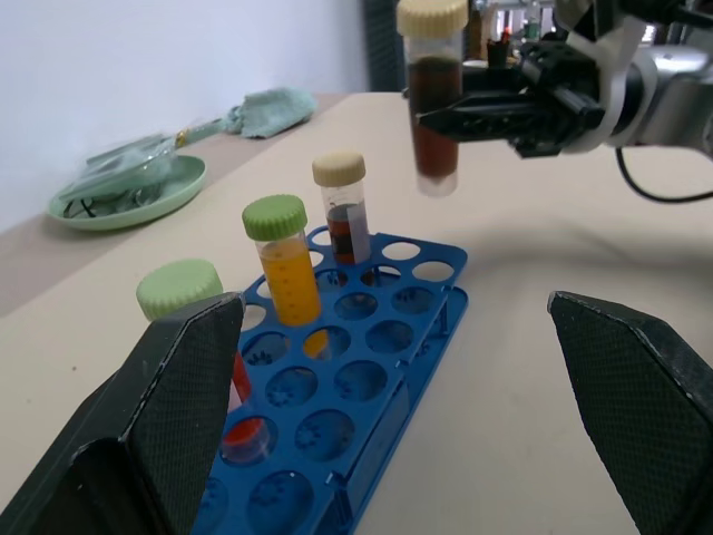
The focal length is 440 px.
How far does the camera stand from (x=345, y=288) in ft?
0.953

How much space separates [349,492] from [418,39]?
219 mm

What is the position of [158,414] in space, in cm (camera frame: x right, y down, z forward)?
(-2.9, 2.1, 6.3)

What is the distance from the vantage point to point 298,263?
0.245m

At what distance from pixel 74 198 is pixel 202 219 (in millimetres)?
151

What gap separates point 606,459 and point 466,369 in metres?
0.199

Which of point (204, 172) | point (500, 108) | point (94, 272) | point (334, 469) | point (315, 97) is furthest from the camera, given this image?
point (315, 97)

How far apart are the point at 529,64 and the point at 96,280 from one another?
0.416 m

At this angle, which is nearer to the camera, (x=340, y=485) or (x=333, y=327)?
(x=340, y=485)

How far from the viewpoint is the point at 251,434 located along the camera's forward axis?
208 millimetres

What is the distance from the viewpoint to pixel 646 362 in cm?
6.9

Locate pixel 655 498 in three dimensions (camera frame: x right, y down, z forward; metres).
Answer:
(0.046, 0.035, 0.067)

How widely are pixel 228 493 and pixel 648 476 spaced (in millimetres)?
161

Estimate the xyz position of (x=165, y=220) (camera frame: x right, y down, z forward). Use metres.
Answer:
(-0.228, -0.060, 0.523)

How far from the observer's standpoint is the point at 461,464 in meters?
0.224

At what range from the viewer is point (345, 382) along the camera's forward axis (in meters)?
0.226

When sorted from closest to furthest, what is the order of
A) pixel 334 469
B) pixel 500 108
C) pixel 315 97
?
pixel 334 469 → pixel 500 108 → pixel 315 97

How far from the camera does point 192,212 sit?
0.532m

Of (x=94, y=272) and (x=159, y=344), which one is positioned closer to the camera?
(x=159, y=344)

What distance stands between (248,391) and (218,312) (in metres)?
0.150

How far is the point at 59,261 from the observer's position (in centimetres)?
46.8

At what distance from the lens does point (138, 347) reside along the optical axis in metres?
0.071

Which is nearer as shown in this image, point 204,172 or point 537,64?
point 537,64
